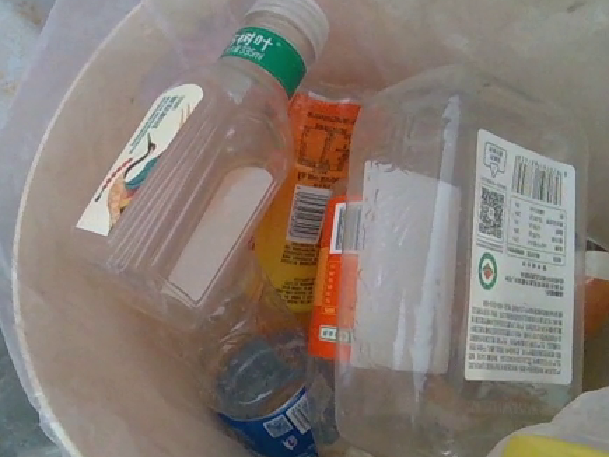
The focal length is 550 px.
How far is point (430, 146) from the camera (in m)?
0.20
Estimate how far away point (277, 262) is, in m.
0.32
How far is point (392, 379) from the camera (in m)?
0.19
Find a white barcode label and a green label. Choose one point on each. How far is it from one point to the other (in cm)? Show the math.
White barcode label: pixel (310, 201), depth ≈ 29.5 cm
Green label: pixel (263, 46), depth ≈ 24.5 cm
Offset in the image plane ≈ 7.1 cm
Depth offset = 29.5 - 24.5 = 5.0 cm
Straight-line distance = √(offset in the image plane² + depth offset²) = √(7.1² + 5.0²) = 8.7 cm
